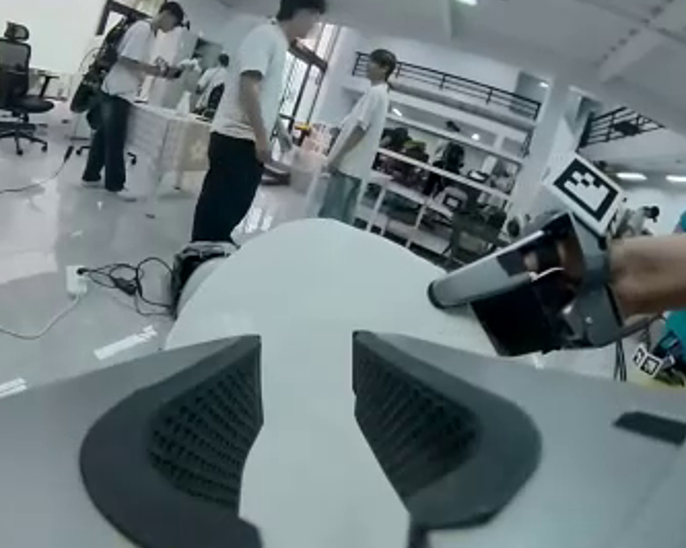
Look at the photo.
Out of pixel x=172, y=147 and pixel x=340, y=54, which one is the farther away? Pixel x=340, y=54, by depth.
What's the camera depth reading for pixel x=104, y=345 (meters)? Depth: 1.04 meters.
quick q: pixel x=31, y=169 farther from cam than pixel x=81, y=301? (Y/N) Y
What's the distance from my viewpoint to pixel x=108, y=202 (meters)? 1.87 meters.
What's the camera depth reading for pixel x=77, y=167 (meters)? Maybe 2.08 meters.
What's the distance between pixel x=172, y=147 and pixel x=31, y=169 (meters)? 1.35 meters or so.
